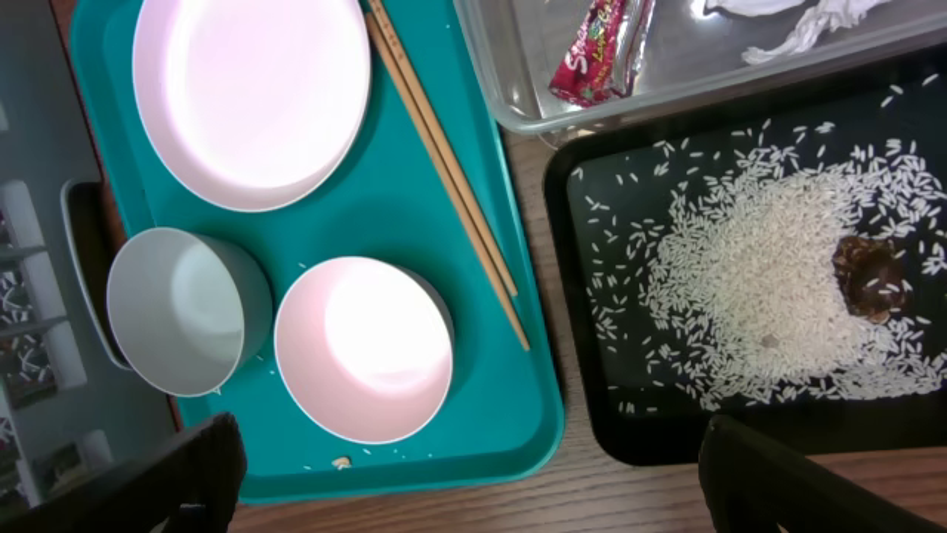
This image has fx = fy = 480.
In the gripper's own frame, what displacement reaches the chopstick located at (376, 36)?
Left: 6.1 centimeters, up: 7.7 centimeters and forward: 26.4 centimeters.
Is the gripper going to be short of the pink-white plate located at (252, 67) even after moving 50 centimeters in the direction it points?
No.
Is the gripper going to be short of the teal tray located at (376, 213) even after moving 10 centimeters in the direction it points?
Yes.
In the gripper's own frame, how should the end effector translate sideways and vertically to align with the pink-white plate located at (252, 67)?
Left: 15.4 centimeters and up: 5.8 centimeters.
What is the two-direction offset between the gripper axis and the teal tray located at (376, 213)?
Left: 6.5 centimeters and down: 3.4 centimeters.
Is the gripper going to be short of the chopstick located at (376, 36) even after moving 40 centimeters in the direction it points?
No.
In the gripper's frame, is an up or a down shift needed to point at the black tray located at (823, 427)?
Down.
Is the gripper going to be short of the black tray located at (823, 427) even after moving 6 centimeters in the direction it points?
Yes.
